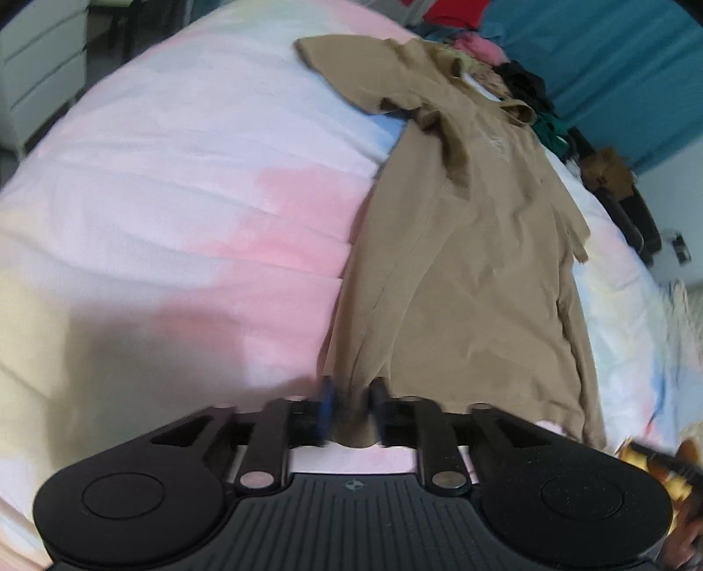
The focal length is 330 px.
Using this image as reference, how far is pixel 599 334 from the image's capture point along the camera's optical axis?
0.430m

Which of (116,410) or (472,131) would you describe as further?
(472,131)

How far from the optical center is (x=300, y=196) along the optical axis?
0.692 feet

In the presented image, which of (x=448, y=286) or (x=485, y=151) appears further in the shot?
(x=485, y=151)

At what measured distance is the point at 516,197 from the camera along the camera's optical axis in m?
0.396

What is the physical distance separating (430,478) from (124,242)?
179 mm

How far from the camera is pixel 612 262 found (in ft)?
2.027

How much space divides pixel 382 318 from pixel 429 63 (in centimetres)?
47.7

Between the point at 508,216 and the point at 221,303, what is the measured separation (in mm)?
343

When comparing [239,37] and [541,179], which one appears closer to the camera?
[239,37]

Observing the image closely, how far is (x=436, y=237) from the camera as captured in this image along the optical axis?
0.253 meters

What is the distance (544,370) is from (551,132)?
1319 mm

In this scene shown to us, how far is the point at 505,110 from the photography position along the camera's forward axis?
50.8 centimetres

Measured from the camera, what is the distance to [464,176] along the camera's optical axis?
0.304 m

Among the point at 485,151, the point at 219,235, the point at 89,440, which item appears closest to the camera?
the point at 89,440

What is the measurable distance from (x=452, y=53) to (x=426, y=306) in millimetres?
477

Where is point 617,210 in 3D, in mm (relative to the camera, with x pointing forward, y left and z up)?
(1047, -1148, 420)

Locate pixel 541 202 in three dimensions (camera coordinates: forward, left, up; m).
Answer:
(0.422, -0.283, 0.157)

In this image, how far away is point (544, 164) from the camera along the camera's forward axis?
514 millimetres

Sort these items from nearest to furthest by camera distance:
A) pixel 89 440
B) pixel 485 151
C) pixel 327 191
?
pixel 89 440
pixel 327 191
pixel 485 151

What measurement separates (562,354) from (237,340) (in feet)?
1.051

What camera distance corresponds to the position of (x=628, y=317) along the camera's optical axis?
22.45 inches

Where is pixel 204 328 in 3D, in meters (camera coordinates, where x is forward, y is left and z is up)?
(0.151, 0.075, -0.011)
